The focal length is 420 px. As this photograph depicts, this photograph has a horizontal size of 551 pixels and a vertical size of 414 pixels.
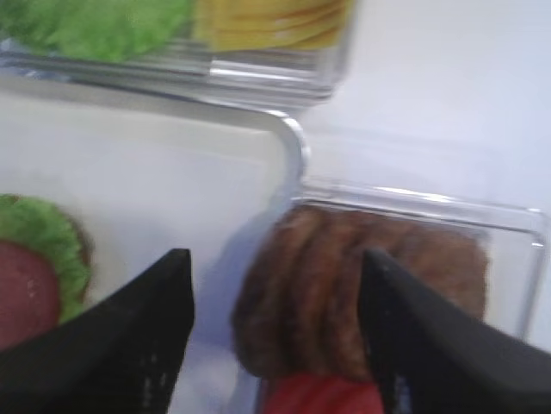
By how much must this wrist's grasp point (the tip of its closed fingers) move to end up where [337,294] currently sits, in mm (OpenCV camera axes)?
(29, 24, 83)

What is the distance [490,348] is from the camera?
0.225ft

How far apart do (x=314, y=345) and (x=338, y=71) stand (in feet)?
0.536

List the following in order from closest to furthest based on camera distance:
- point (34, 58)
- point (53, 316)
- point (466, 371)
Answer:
point (466, 371) → point (34, 58) → point (53, 316)

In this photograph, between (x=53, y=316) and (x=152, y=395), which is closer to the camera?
(x=152, y=395)

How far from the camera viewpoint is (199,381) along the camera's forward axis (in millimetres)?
280

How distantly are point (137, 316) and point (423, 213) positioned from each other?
20.2 cm

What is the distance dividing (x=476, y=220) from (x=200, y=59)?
0.630 feet

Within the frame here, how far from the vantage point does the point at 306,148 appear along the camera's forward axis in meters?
0.267

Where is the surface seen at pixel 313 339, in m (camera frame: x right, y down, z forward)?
(0.018, 0.071, 0.208)

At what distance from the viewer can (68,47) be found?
228 millimetres

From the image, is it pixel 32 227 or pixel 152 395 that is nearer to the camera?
pixel 152 395

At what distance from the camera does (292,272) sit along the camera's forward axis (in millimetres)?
199

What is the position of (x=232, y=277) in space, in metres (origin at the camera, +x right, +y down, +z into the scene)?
(-0.030, 0.054, 0.274)

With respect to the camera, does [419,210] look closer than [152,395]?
No

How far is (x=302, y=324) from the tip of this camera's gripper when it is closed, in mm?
88

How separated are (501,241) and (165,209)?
0.214 m

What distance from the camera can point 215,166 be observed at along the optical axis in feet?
0.888

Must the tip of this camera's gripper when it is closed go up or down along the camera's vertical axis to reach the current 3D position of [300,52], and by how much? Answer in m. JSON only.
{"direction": "up", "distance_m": 0.101}

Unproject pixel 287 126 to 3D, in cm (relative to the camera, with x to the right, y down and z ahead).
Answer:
(0.6, -4.3, 26.5)

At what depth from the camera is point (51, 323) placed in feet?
0.840

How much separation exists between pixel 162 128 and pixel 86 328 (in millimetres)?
211

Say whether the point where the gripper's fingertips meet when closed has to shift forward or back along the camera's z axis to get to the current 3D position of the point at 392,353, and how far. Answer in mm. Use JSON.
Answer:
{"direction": "back", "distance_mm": 28}

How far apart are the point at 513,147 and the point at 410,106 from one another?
0.223ft

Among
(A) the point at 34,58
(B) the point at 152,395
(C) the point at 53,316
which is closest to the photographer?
(B) the point at 152,395

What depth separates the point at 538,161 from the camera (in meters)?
0.262

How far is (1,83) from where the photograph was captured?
271 mm
